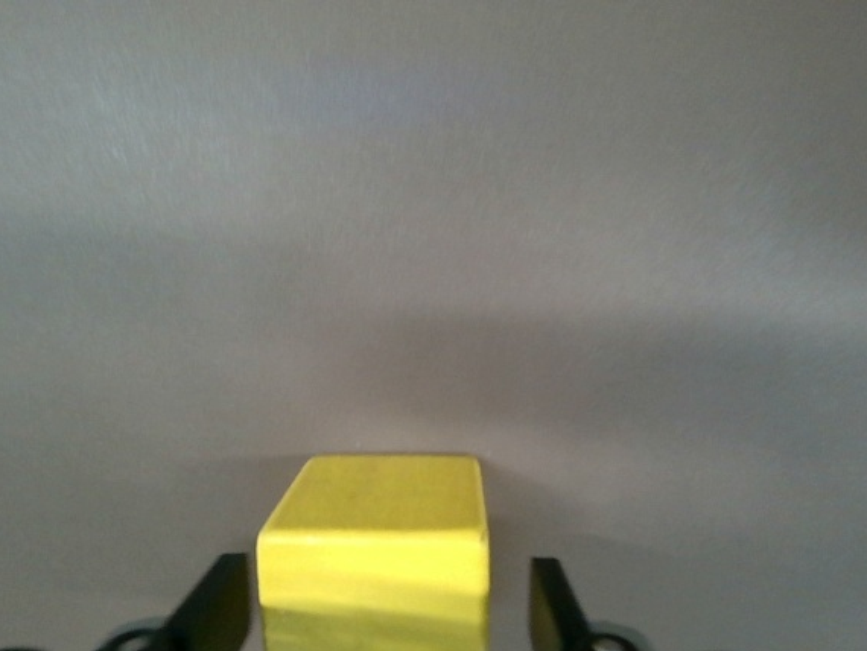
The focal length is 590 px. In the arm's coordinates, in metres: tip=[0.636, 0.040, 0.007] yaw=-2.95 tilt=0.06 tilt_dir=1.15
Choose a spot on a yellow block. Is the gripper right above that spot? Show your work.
Yellow block: at (373, 548)
Spot straight below the gripper: (394, 581)
Error right in the image ≈ 0.000 m
Error up in the image ≈ 0.027 m
Image right, in the arm's axes = (cos(yaw), sin(yaw)) = (cos(-2.95), sin(-2.95)) = (-0.982, -0.190)
Image up, in the arm's axes = (-sin(yaw), cos(yaw)) = (0.190, -0.982)
Move = error right × image right + error up × image up = 0.000 × (-0.982, -0.190) + 0.027 × (0.190, -0.982) = (0.005, -0.027) m
Target = tip + move = (0.636, 0.040) + (0.005, -0.027) = (0.641, 0.013) m
Length of the move = √(0.005² + (-0.027)²) = 0.027 m
Lined up (within 0.02 m)? 0.027 ≥ 0.02, so no
